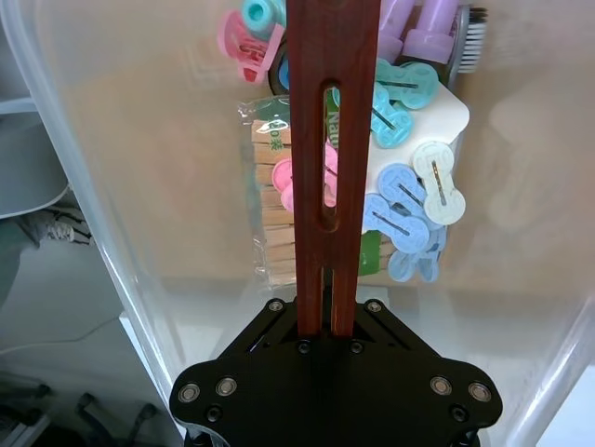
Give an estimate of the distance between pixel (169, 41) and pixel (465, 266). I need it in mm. 281 mm.
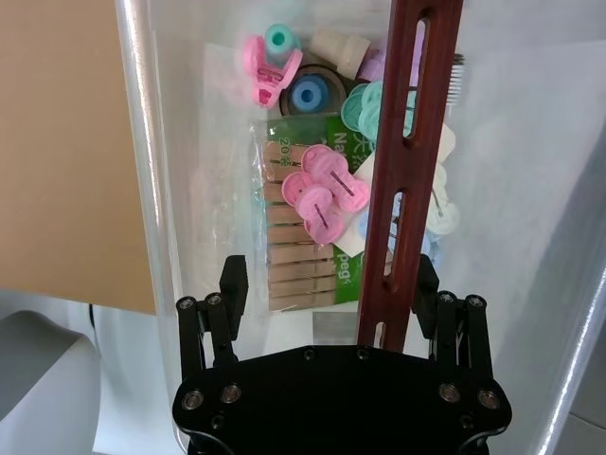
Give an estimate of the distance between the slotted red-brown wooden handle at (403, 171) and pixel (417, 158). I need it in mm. 5 mm.
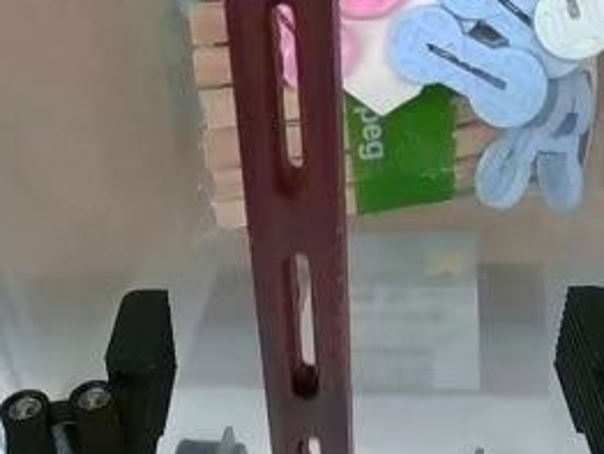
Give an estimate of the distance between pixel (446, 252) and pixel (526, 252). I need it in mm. 50 mm.
